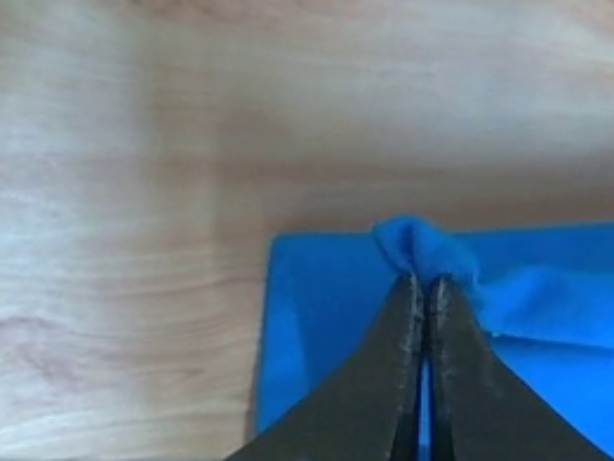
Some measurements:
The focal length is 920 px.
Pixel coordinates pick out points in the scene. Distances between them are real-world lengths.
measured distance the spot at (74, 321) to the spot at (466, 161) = 91mm
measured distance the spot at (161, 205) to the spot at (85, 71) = 31mm
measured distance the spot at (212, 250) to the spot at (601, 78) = 95mm
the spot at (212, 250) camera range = 202mm
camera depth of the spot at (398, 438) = 87mm
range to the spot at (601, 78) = 203mm
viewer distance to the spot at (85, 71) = 188mm
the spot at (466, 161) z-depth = 205mm
